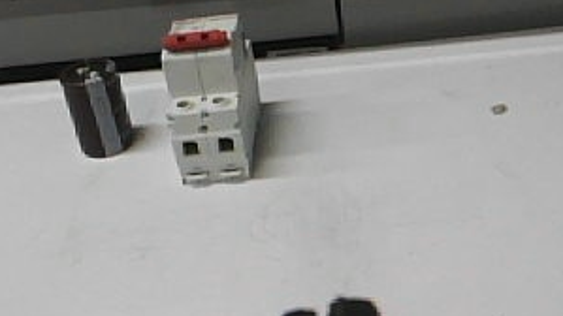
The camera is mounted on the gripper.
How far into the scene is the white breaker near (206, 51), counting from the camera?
About 45.0 cm.

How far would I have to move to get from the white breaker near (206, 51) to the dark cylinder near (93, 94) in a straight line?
They're about 7.6 cm apart.

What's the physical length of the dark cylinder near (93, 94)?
I'd say 5.1 cm.

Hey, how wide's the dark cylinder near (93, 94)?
2.7 cm

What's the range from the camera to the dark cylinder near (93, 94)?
About 48.7 cm from the camera.

